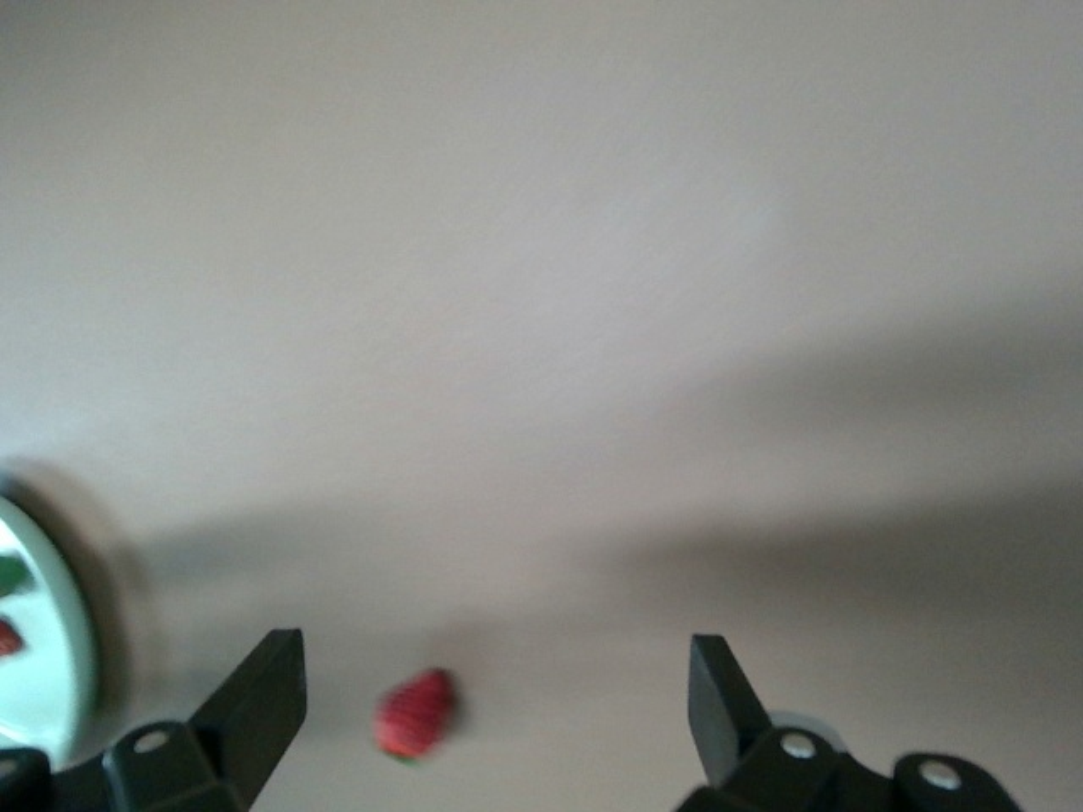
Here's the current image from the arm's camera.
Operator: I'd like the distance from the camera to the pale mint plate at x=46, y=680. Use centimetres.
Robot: 37.4 cm
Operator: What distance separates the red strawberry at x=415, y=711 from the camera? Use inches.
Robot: 10.9 in
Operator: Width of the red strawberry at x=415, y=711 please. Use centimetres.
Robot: 3.9 cm
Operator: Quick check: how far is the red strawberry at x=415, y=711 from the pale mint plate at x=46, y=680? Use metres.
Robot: 0.253 m
